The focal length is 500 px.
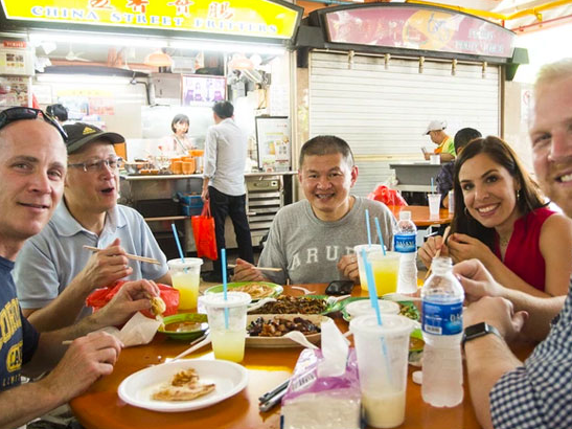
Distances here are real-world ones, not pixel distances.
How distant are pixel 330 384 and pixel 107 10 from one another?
250 inches

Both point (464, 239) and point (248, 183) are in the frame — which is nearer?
point (464, 239)

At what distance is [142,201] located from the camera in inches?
282

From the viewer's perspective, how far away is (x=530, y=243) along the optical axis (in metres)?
2.35

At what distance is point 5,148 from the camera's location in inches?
65.9

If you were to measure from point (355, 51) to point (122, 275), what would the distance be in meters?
7.20

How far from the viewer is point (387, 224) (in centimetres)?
315

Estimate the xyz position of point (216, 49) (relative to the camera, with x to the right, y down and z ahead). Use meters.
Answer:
(-1.00, -2.39, 7.31)

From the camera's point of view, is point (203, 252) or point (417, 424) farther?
point (203, 252)

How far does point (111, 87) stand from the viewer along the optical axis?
12.6 metres

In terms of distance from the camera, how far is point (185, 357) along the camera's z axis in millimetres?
1726

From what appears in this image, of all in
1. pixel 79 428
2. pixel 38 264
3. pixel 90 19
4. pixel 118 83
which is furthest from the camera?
pixel 118 83

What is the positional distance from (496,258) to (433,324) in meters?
1.20

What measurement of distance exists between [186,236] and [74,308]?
5.51 meters

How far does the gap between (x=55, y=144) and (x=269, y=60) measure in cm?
798

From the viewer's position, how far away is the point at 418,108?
30.6 ft

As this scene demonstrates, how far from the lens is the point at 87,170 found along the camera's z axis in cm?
251

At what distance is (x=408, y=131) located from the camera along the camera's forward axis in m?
9.29

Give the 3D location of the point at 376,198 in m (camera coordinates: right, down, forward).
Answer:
(1.04, -0.18, 5.71)

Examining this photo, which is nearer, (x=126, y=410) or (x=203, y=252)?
(x=126, y=410)

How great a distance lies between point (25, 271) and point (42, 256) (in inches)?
3.7

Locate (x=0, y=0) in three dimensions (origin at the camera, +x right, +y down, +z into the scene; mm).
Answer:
(-3238, -2426, 5744)

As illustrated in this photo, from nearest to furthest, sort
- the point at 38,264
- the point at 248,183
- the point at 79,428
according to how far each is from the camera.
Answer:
1. the point at 79,428
2. the point at 38,264
3. the point at 248,183
